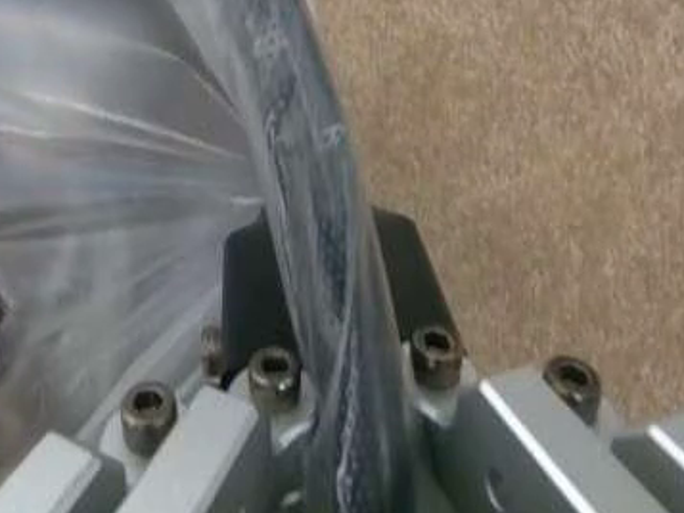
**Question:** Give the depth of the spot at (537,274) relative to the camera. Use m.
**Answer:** Relative to the camera, the spot at (537,274) sits at a depth of 0.406 m.

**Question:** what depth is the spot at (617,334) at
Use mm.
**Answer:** Along the camera's viewing axis, the spot at (617,334) is 385 mm out.

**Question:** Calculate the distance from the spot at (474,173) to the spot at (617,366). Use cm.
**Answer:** The distance from the spot at (474,173) to the spot at (617,366) is 12.2 cm.

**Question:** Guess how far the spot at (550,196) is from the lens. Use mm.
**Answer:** The spot at (550,196) sits 416 mm from the camera.

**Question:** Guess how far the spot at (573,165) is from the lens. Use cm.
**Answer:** The spot at (573,165) is at a depth of 41.7 cm.

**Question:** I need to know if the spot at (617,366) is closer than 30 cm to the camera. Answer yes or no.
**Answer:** No

